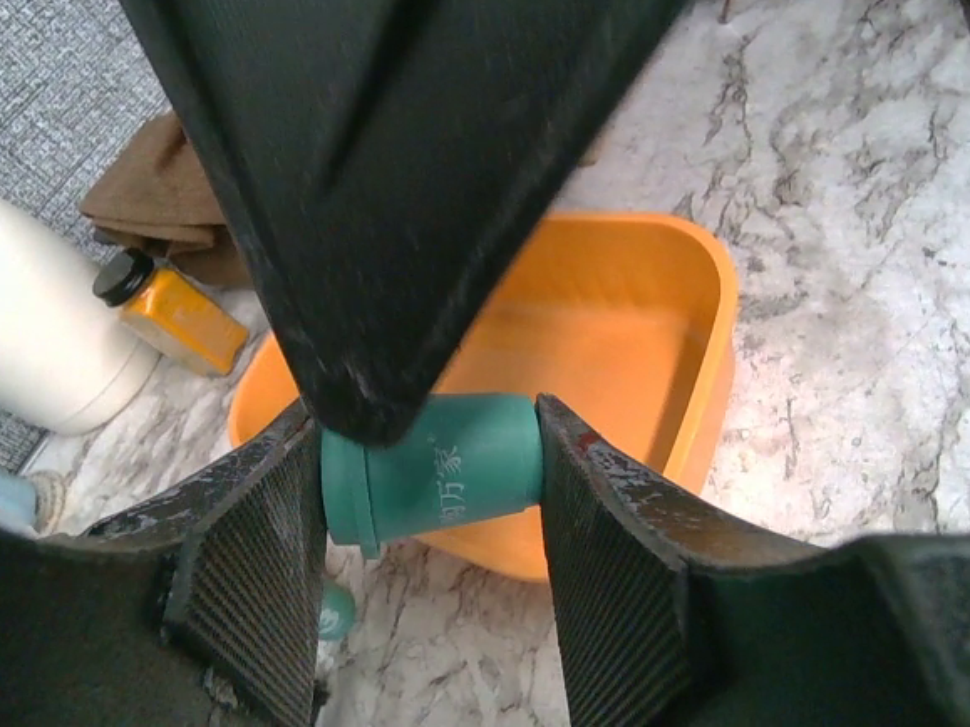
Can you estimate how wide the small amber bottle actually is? 5.3 centimeters
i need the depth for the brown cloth 40.4 centimeters
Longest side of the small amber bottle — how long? 11.1 centimeters
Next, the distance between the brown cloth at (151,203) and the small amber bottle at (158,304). 7.3 centimeters
